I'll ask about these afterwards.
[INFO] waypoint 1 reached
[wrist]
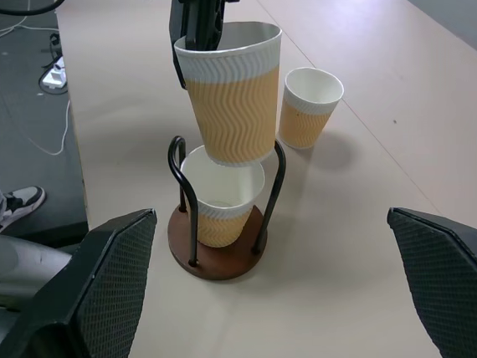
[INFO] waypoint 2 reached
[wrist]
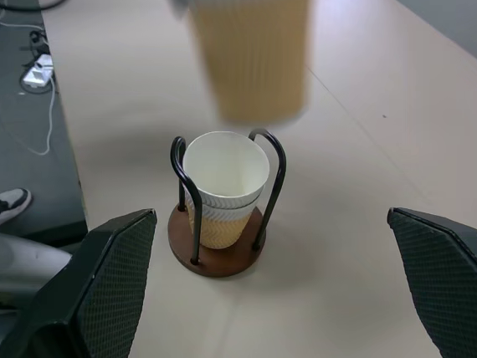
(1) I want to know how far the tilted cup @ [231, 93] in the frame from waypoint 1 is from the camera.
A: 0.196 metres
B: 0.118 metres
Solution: A: 0.196 metres
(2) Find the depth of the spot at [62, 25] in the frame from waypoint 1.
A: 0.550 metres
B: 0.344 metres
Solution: A: 0.550 metres
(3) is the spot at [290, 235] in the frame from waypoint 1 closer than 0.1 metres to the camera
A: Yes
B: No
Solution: B: No
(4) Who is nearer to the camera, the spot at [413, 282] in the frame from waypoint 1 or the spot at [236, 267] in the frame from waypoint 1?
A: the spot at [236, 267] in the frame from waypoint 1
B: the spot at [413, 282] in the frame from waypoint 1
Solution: B: the spot at [413, 282] in the frame from waypoint 1
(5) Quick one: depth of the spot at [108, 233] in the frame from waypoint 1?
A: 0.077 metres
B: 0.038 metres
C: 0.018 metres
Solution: A: 0.077 metres
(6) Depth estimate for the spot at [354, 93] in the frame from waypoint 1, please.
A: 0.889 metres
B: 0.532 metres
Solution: B: 0.532 metres
